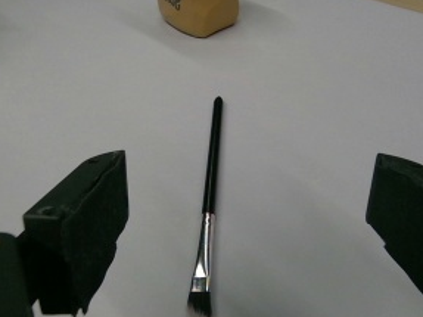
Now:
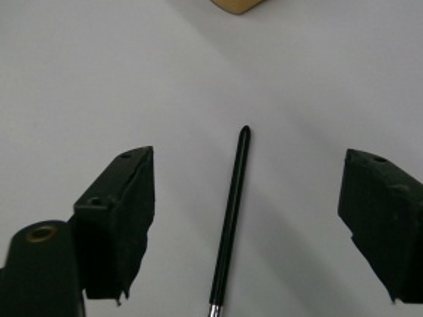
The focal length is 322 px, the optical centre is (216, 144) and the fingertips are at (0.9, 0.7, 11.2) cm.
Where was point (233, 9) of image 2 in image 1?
[199, 33]
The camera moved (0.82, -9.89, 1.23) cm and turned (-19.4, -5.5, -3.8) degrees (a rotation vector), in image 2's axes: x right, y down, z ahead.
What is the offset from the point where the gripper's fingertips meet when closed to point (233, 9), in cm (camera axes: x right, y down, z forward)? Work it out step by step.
In image 1: (199, 33)
Lens distortion: small
Corrected for the turn = (199, 33) rotated by (19.4, 5.5, 3.8) degrees = (243, -112)
Shift in y = -112 − 9 = -121 px
Pixels from centre = -112 − 144 = -256 px
Depth = (focal length × move down − pixels from centre × move ahead) / shift = (322 × (-9.89) − (-256) × 1.23) / (-121) = (-3184.58 − (-314.88)) / (-121) = -2869.7 / (-121) = 23.7 cm
Right of the camera = (x − centre x) × depth / focal length = (233 − 216) × 23.7 / 322 = 1.3 cm
Down from the camera = (y − centre y) × depth / focal length = (9 − 144) × 23.7 / 322 = -9.9 cm
Offset = (right, down, depth) − fingertips = (1.3, -9.9, 23.7) − (0.9, 0.7, 11.2) = (0.4, -10.6, 12.5) cm
Is that point where the fingertips would close? no
